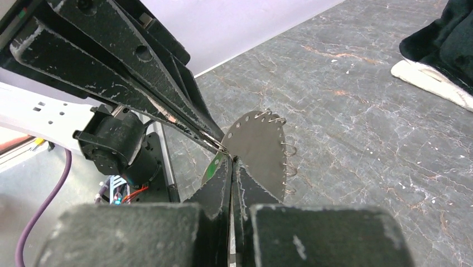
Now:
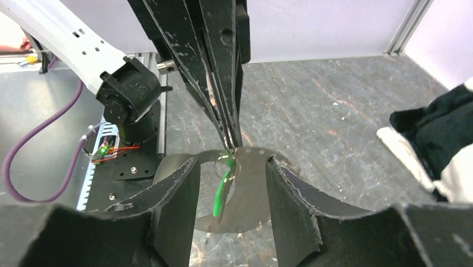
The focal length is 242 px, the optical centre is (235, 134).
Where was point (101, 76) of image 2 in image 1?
[74, 136]
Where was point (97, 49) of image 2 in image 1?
[62, 113]
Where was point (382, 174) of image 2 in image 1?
[415, 115]
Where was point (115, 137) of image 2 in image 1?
[126, 185]
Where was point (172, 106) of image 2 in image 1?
[169, 133]
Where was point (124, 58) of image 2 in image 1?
[92, 109]
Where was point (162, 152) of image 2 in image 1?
[172, 182]
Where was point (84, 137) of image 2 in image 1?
[98, 196]
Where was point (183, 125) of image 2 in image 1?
[185, 148]
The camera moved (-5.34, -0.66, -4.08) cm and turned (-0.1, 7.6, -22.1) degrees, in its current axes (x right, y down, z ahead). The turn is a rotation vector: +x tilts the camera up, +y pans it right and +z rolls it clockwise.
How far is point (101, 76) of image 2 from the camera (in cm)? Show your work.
Same point in image 1: (74, 136)
Lens distortion: small
Without the rotation = (74, 136) rotated by (0.1, -7.6, 22.1) degrees = (36, 62)
Shift in x = 36 − 101 = -65 px
Pixels from centre = 36 − 235 = -199 px
Depth = (focal length × move right − pixels from centre × move ahead) ÷ shift = (242 × (-5.34) − (-199) × (-4.08)) ÷ (-65) = (-1292.28 − 811.92) ÷ (-65) = -2104.2 ÷ (-65) = 32.4 cm
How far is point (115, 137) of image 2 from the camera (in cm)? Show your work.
Same point in image 1: (126, 185)
Lens distortion: small
Without the rotation = (126, 185) rotated by (0.1, -7.6, 22.1) degrees = (73, 134)
Shift in x = 73 − 115 = -42 px
Pixels from centre = 73 − 235 = -162 px
Depth = (focal length × move right − pixels from centre × move ahead) ÷ shift = (242 × (-5.34) − (-162) × (-4.08)) ÷ (-42) = (-1292.28 − 660.96) ÷ (-42) = -1953.24 ÷ (-42) = 46.5 cm
